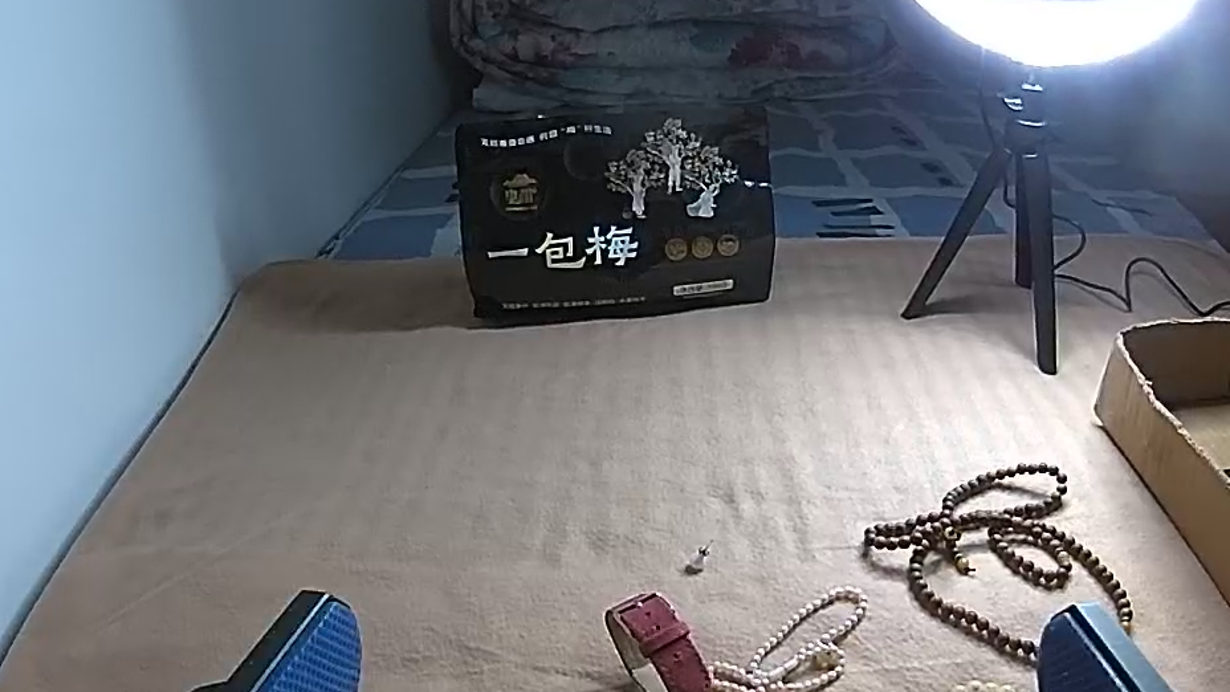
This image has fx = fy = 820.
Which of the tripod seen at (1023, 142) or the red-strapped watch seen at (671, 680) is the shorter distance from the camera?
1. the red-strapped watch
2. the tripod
1.
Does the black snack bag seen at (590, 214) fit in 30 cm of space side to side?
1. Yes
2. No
1.
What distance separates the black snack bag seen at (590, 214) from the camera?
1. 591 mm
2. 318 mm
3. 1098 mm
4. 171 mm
1.
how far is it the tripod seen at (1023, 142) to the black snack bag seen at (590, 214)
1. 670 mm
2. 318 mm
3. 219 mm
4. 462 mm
2.
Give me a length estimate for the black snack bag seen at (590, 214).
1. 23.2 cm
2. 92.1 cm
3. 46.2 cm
1.
